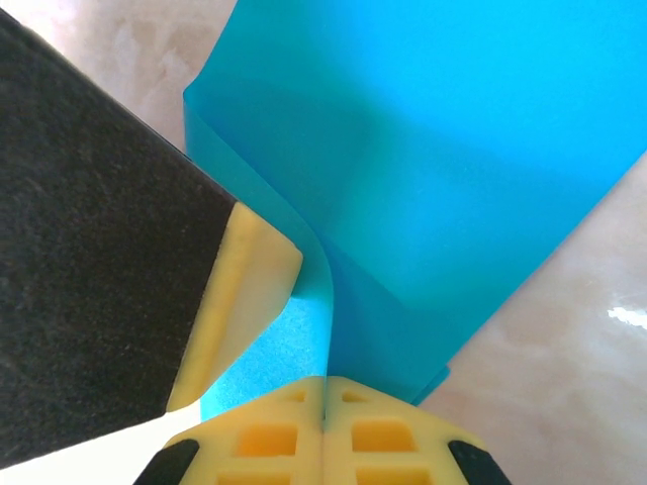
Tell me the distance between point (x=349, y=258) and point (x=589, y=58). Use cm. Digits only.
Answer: 6
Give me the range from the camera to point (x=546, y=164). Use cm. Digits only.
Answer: 7
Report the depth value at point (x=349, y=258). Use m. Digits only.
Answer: 0.09
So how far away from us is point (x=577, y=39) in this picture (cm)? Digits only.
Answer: 7
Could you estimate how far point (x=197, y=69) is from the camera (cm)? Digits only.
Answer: 11
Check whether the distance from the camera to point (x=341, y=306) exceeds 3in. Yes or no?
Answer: Yes
